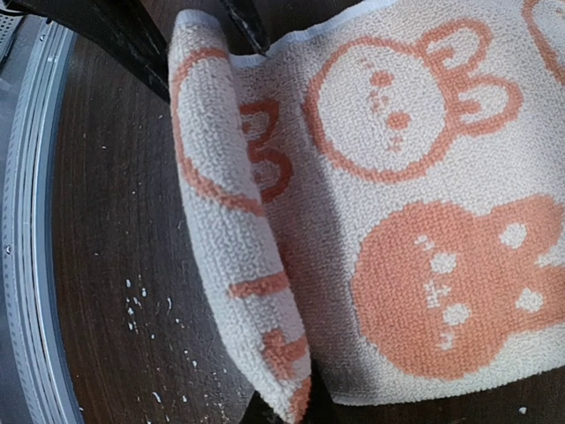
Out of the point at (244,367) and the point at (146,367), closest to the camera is the point at (244,367).
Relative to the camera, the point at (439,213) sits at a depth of 7.5 centimeters.
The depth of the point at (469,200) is 7.2 centimeters.
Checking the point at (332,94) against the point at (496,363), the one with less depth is the point at (496,363).
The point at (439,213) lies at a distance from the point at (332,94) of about 5.0 centimeters.
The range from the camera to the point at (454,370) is 6.6 centimeters.
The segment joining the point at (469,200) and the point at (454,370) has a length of 4.8 centimeters.
